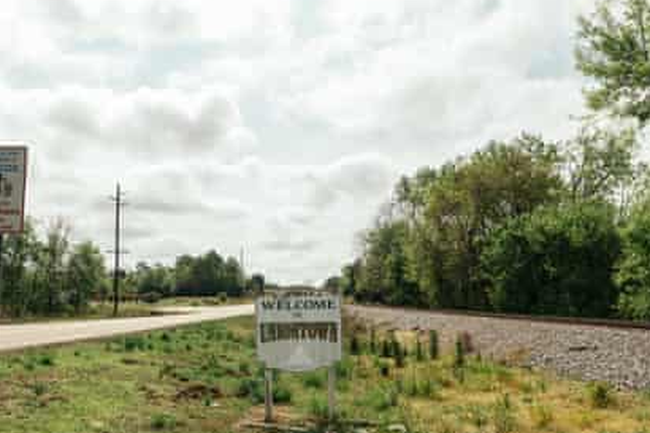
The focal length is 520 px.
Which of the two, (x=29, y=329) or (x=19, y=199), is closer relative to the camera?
(x=19, y=199)

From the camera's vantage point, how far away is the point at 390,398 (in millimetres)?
8742

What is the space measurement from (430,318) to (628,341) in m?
15.7

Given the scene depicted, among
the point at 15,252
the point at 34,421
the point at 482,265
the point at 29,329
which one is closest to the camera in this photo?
the point at 34,421

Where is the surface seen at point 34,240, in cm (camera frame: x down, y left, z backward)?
(261, 3160, -5475)

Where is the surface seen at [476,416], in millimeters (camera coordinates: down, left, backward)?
(2826, -2125, -7482)

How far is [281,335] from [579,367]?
773 cm

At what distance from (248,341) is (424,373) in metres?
10.9

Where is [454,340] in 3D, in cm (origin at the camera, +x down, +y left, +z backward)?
(448, -464, -1911)

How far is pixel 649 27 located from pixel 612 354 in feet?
62.7

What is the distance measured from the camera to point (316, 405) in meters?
7.71

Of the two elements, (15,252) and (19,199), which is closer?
(19,199)

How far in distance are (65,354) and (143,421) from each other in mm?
6148

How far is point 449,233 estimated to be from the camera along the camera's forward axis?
46.3 meters

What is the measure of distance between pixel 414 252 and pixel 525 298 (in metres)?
16.7

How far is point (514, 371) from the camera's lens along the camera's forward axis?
12012mm

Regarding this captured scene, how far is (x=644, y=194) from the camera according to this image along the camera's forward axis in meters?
37.0

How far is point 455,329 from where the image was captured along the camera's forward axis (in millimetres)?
22143

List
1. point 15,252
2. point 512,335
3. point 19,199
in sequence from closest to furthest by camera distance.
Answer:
1. point 19,199
2. point 512,335
3. point 15,252

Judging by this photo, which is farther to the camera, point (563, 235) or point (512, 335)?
point (563, 235)

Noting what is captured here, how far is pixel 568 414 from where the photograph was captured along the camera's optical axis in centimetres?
786

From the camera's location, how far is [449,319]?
2652cm

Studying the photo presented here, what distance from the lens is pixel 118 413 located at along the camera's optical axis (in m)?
7.31
